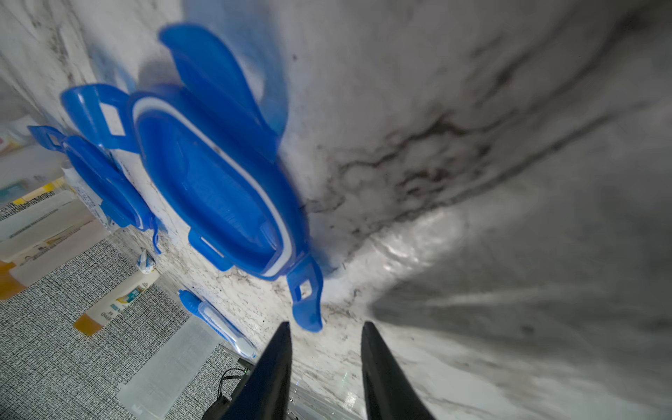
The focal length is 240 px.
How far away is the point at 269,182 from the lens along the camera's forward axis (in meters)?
0.070

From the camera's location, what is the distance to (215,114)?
0.221 ft

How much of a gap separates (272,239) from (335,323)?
6.1 centimetres

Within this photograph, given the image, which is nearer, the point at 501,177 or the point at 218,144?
the point at 501,177

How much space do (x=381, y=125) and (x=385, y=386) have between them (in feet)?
0.207

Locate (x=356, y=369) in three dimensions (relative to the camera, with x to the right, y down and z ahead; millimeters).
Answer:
(19, 100, 152)

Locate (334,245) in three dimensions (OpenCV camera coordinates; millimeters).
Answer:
(2, 14, 83)

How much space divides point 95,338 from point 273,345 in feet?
3.050

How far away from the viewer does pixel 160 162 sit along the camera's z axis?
95 mm

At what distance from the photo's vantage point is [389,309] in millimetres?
89

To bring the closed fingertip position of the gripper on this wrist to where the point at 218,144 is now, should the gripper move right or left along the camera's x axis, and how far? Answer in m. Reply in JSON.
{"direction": "left", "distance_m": 0.032}

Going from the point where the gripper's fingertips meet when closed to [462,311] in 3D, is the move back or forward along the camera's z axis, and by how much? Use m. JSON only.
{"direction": "back", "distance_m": 0.027}

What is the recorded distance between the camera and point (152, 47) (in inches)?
2.84

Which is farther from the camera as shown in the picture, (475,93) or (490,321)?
(490,321)

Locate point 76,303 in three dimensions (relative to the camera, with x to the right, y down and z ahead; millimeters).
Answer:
(-716, 268, 669)

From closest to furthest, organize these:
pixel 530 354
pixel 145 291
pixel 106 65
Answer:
pixel 530 354 → pixel 106 65 → pixel 145 291

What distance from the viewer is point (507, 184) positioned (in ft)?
0.140

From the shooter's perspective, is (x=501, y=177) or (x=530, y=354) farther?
(x=530, y=354)

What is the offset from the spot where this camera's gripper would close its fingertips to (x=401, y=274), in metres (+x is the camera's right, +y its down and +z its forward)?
(0.022, -0.030, -0.022)

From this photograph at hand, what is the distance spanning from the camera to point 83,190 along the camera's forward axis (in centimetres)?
23.3

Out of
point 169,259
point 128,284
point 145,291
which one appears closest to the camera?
point 169,259

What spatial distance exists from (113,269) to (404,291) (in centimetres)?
97.4

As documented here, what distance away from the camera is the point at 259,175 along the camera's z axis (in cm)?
6.9

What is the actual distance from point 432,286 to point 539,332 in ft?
0.083

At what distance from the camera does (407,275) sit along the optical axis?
0.234 feet

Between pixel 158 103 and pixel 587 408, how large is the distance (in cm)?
14.6

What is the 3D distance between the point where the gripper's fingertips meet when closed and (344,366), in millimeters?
89
